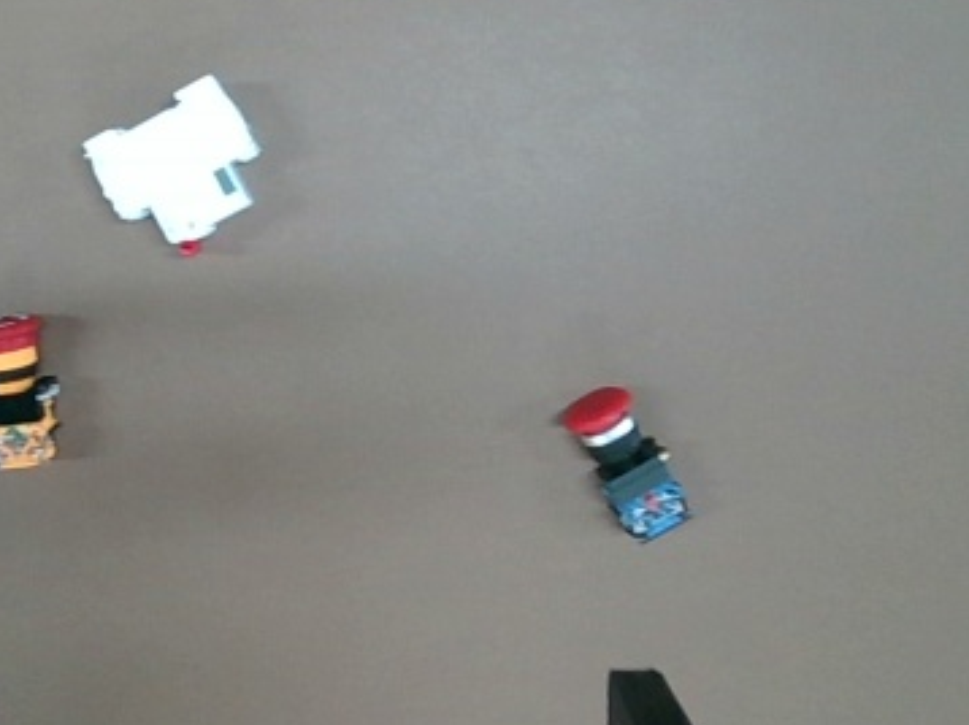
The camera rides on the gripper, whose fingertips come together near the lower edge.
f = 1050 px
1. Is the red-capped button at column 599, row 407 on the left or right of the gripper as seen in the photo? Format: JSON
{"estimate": "right"}
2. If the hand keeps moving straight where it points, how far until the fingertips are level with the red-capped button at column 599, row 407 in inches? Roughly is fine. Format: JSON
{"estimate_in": 15}
